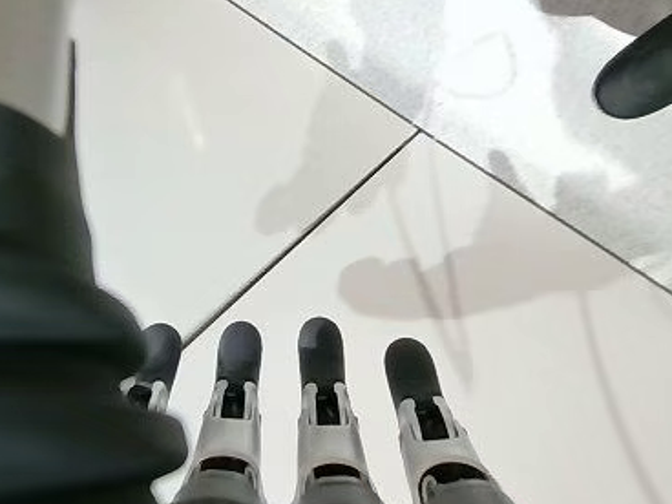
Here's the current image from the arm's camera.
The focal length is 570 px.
Question: What's the camera-distance offset of the spot at 525,125 beyond the spot at 300,190 (mm)? Tell me briefly.
Answer: Roughly 263 mm farther from the camera.

Question: checking depth order, the spot at 313,282 or the spot at 453,231 nearer the camera? Tell me briefly.
Answer: The spot at 313,282 is the nearer one.

Question: How far does the spot at 634,479 lie from the point of view of this shot (mm)? Tell me briefly.
Answer: 301 mm.

Question: Compute the norm of the vector from the spot at 84,94 to the spot at 453,231. (in mm) Tell me briefly.
Answer: It comes to 260 mm.

Question: What's the range from the camera to the spot at 84,94 (mm)? Tell me briefly.
Answer: 297 mm or so.

Question: How much is the distance from the spot at 300,190 to the spot at 525,125 (mm)? Tell me briefly.
Answer: Roughly 347 mm.

Question: Is the spot at 159,101 less than 500 mm from the camera? Yes or no?
Answer: yes

